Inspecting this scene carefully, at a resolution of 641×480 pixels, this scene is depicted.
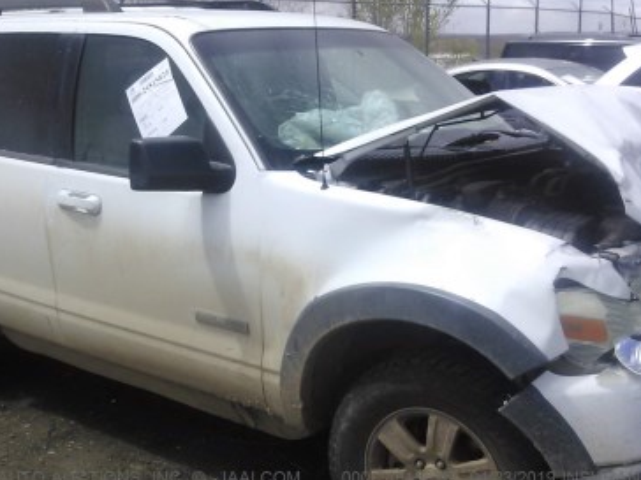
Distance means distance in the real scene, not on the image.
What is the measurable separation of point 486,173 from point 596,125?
1.78 feet

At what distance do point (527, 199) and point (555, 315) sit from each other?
0.70 meters

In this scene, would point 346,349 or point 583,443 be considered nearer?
point 583,443

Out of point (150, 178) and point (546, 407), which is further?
point (150, 178)

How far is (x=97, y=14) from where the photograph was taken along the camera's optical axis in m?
4.47

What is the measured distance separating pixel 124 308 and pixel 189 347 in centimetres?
38

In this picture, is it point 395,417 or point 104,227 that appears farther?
point 104,227

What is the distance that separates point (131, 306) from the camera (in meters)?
4.01

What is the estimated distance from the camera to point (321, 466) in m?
4.33

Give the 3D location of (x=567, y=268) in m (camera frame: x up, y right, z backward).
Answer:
(-0.08, 0.70, -2.90)

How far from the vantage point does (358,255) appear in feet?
10.8

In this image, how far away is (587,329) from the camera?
2.88m

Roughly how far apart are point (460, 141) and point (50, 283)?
72.2 inches

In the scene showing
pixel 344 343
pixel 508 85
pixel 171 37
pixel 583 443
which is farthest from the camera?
pixel 508 85

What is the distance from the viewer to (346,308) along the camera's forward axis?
3.26 metres

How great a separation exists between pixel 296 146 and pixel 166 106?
1.82 ft

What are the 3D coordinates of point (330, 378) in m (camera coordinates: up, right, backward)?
(-0.48, 0.03, -3.51)

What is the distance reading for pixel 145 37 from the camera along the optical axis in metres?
4.10

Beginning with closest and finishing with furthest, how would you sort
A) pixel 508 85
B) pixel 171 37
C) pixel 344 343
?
pixel 344 343
pixel 171 37
pixel 508 85

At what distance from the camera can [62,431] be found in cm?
478

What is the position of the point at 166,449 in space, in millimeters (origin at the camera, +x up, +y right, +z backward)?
(-930, -683, -4536)

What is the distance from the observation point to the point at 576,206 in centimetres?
354

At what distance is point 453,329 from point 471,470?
464 mm
